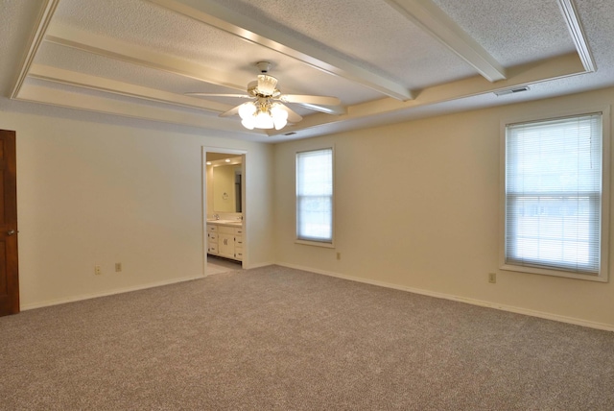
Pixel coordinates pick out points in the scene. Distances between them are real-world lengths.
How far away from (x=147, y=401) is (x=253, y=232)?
4.13 m

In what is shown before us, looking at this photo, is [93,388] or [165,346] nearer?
[93,388]

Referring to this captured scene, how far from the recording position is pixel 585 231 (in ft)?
11.1

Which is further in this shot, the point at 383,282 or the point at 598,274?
the point at 383,282

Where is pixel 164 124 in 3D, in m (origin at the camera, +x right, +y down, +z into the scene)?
(-1.92, -1.09, 4.71)

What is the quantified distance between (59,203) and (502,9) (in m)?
4.85

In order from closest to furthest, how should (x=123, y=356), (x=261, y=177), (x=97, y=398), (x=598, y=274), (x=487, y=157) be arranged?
(x=97, y=398) < (x=123, y=356) < (x=598, y=274) < (x=487, y=157) < (x=261, y=177)

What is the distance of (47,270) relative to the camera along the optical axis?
4.16 meters

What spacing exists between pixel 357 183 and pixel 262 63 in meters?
2.67

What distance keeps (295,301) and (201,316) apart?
43.4 inches

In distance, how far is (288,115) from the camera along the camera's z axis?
3271 millimetres

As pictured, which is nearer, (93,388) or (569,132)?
(93,388)

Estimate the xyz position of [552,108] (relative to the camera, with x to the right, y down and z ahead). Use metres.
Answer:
(2.48, -0.99, 3.54)

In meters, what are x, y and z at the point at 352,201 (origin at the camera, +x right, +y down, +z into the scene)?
(0.69, -0.07, 5.32)

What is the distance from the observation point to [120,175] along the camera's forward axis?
15.4ft

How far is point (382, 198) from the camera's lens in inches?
195

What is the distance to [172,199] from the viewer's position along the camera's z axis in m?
5.24

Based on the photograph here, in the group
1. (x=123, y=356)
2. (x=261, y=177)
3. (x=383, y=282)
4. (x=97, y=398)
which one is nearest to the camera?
(x=97, y=398)

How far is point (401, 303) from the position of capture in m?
4.10

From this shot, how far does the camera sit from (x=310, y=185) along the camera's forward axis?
5.96 m

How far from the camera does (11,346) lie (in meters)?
2.97

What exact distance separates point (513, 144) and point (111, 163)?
491 cm

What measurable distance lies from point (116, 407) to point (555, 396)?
9.02 feet
